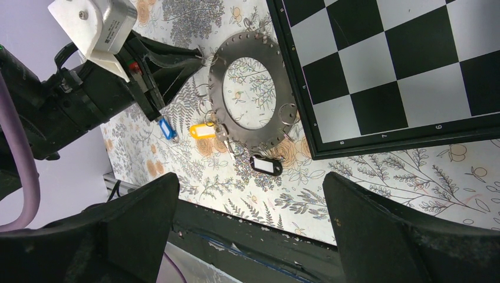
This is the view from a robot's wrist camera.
From the viewpoint of this photo, the black key tag is 12.3 in away.
The remaining forward travel before the fingers are even with the chessboard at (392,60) is 3.1 in.
